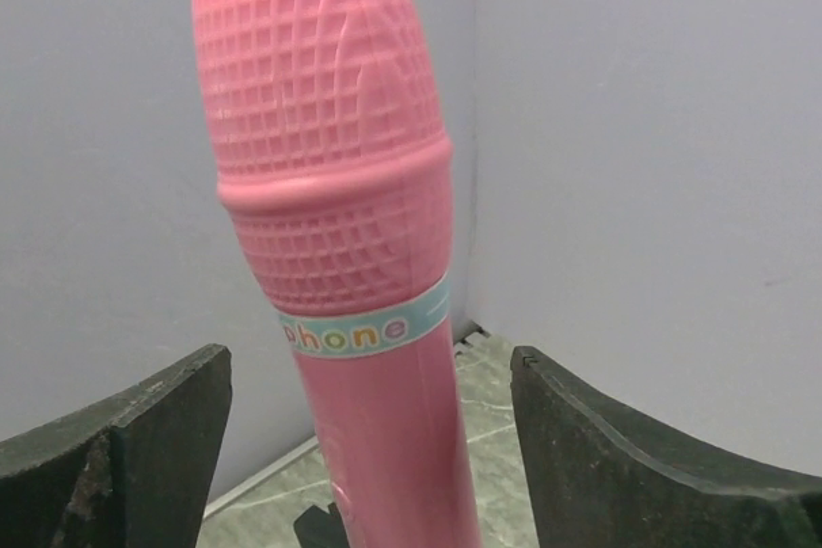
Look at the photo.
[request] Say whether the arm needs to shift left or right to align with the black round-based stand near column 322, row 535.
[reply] Left
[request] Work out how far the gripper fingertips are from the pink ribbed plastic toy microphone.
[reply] 7.7 centimetres
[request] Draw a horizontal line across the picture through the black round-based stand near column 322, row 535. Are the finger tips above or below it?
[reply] Above
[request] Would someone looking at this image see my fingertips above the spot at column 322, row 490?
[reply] Yes
